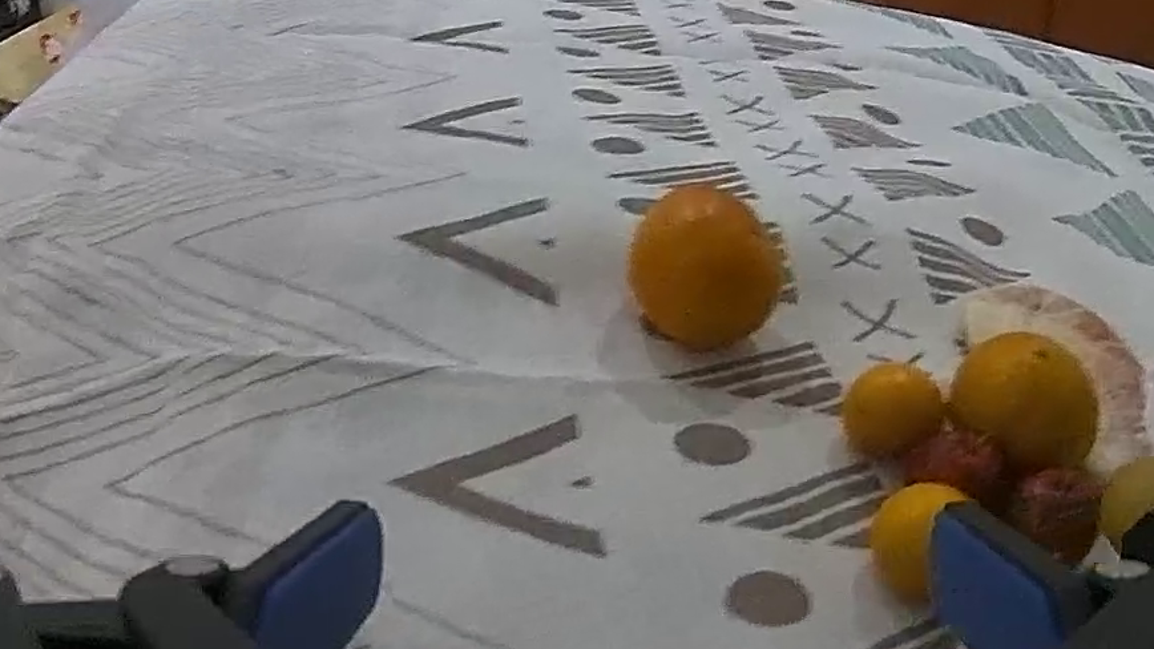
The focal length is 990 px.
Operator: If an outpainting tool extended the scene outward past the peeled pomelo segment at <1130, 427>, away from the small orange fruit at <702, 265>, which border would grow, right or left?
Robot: Right
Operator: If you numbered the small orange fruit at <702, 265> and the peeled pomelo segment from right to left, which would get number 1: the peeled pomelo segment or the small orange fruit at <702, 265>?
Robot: The peeled pomelo segment
